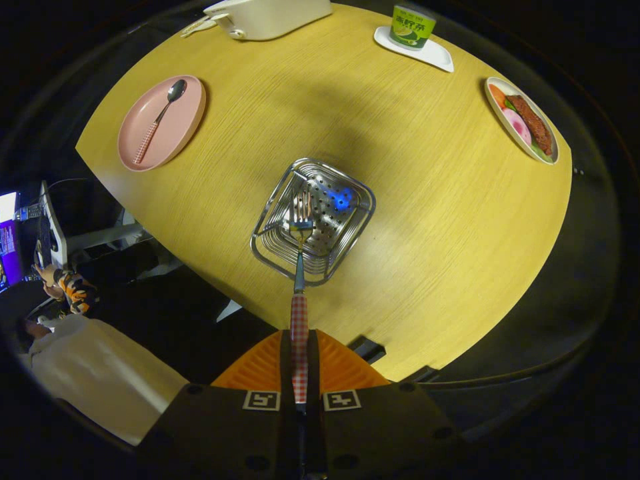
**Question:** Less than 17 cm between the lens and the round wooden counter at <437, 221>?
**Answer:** No.

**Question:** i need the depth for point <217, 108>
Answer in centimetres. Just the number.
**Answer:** 24

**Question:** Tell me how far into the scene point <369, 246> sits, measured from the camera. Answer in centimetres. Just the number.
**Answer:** 26

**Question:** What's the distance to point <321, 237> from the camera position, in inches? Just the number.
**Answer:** 10

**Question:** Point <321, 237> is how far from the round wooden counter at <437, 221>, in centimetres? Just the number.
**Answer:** 15

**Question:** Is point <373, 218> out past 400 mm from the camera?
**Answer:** No.

